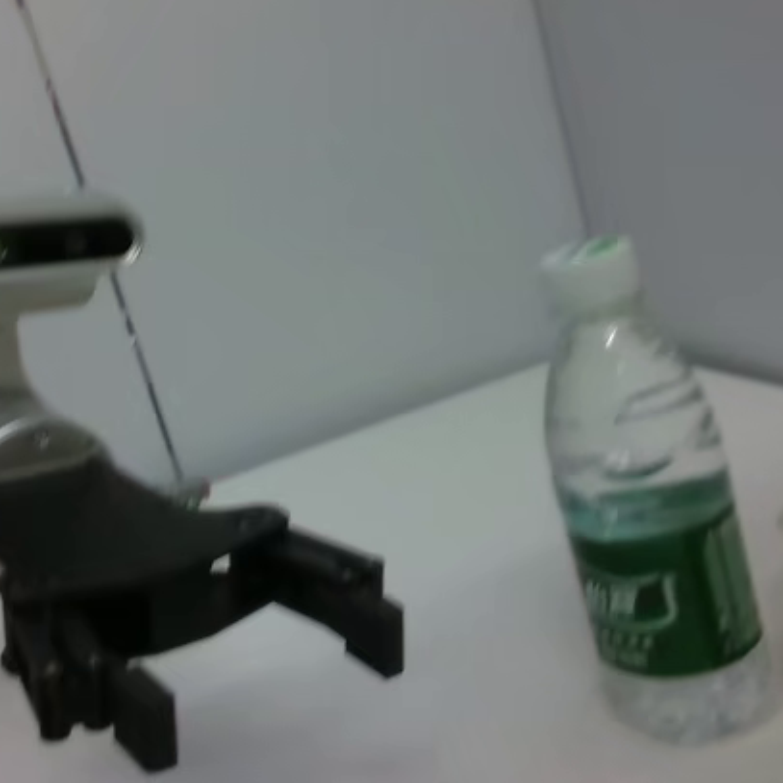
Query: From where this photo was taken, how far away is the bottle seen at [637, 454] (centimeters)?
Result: 38.3 cm, roughly.
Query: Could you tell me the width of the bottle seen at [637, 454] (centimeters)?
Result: About 5.6 cm, judging by the image.
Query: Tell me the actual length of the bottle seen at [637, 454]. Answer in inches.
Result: I'd guess 6.9 in.
